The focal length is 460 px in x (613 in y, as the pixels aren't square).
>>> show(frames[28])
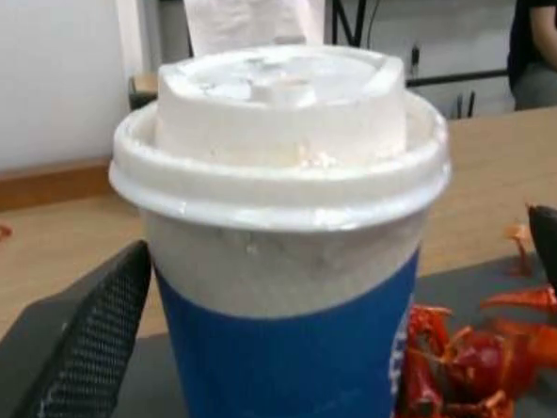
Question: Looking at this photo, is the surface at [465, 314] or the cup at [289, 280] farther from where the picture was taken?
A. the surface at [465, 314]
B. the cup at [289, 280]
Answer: A.

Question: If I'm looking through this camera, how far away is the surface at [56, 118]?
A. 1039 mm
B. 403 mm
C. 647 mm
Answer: B.

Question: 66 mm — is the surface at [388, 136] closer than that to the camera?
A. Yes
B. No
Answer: B.

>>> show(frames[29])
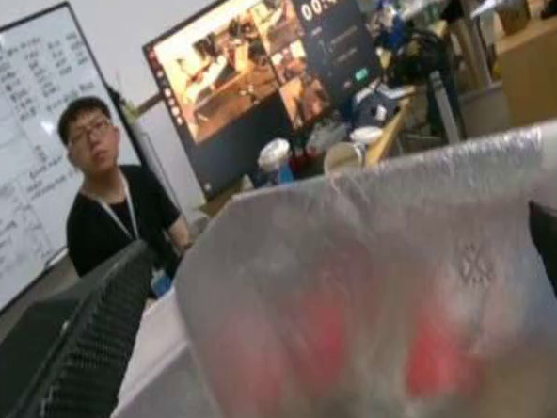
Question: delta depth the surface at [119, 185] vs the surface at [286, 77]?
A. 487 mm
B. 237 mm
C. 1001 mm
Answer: A.

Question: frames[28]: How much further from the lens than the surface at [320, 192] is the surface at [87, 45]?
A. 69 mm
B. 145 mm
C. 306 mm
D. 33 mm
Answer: C.

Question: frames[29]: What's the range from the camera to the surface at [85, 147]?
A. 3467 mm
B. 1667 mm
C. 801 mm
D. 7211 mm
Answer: B.

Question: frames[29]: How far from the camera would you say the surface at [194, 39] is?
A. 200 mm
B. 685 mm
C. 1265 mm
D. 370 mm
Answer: C.

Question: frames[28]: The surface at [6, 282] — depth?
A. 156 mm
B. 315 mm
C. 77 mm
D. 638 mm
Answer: B.

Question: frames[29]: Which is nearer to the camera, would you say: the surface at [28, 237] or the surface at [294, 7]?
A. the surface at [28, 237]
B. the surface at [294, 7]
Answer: B.

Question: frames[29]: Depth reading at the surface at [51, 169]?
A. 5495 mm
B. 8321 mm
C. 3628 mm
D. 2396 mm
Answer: D.

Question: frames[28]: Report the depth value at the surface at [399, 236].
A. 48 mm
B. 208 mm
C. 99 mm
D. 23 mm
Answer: C.

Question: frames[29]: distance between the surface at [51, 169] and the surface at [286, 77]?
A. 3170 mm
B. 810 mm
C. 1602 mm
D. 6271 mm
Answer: C.

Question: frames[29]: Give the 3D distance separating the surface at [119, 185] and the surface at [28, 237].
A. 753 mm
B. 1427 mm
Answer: A.

